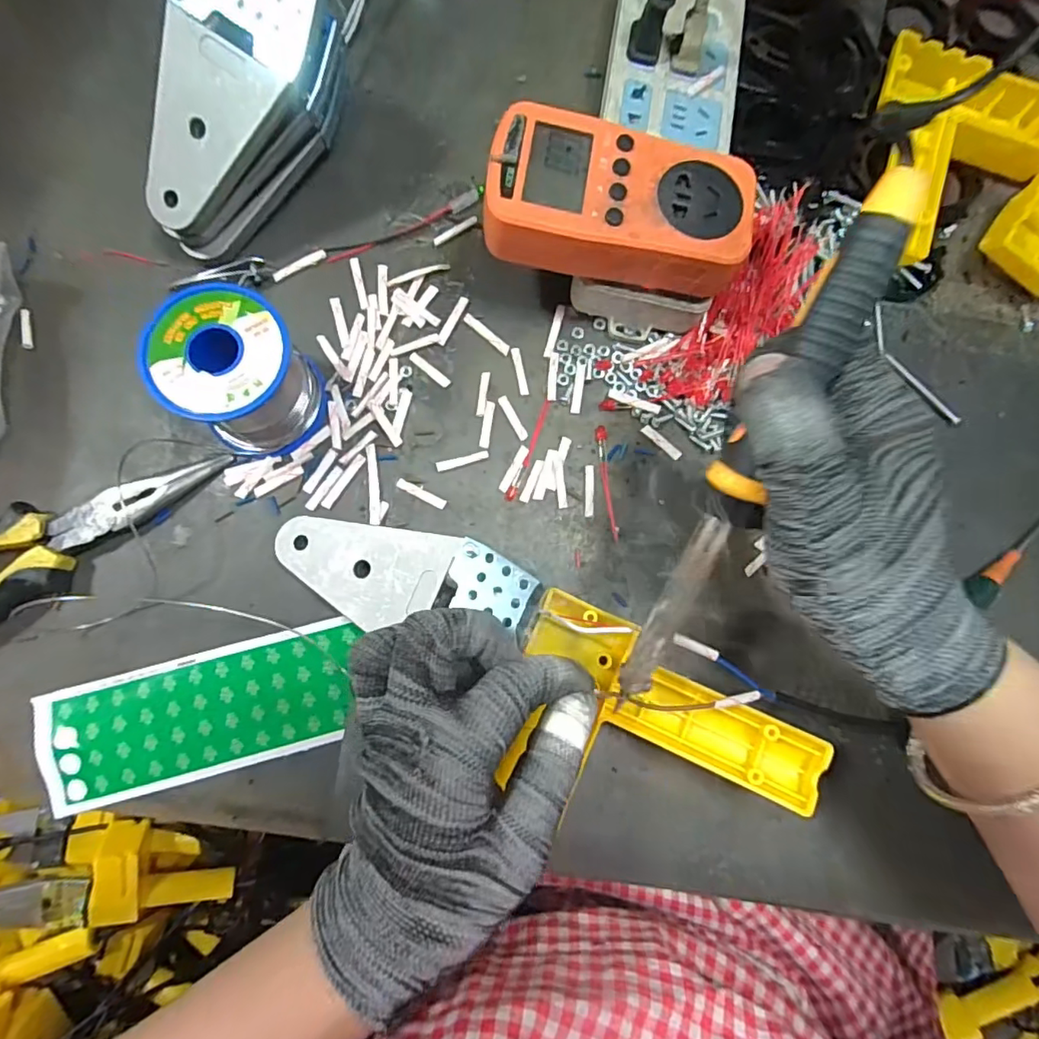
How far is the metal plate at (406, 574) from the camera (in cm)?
28.1
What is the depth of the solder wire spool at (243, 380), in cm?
28.1
